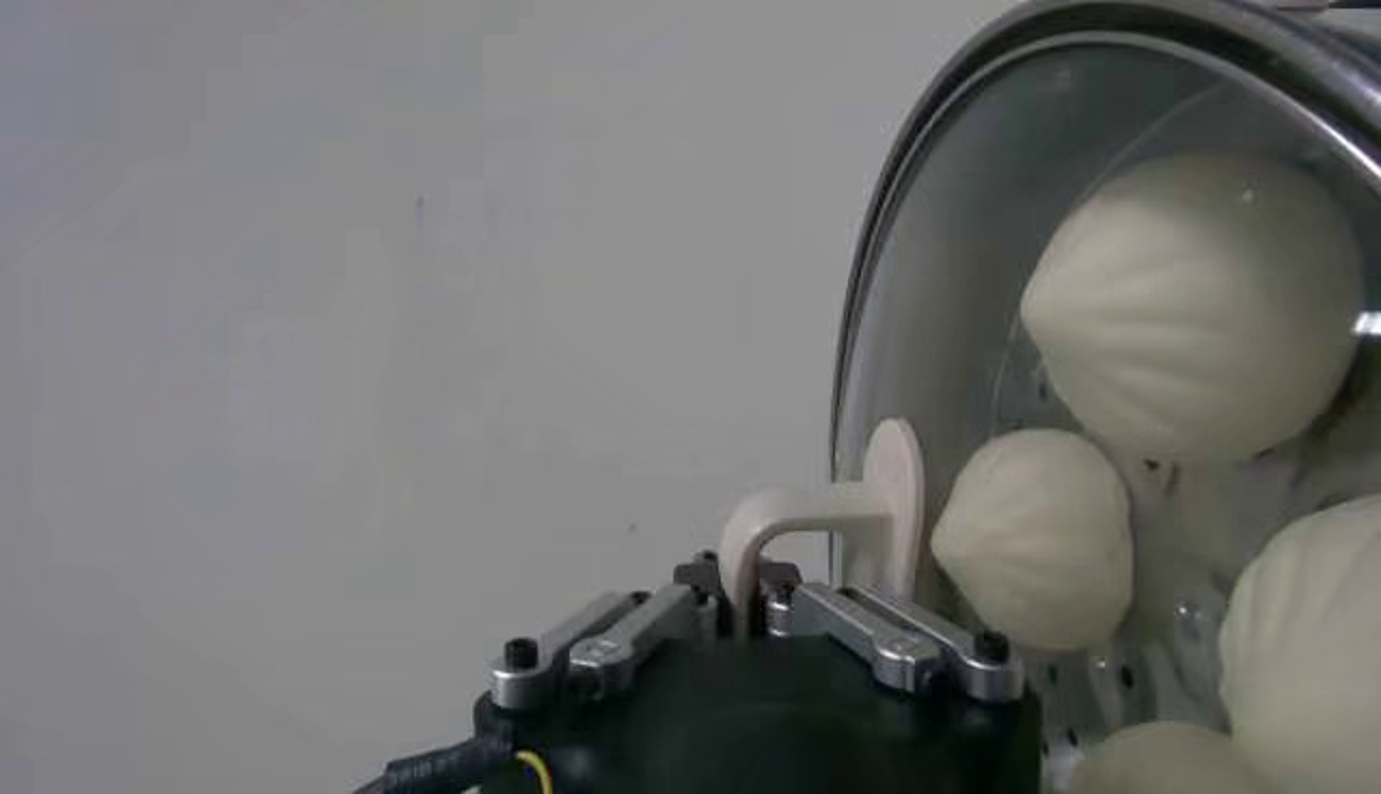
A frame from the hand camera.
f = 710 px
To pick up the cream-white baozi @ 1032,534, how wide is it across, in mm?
63mm
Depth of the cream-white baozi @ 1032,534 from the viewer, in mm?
223mm
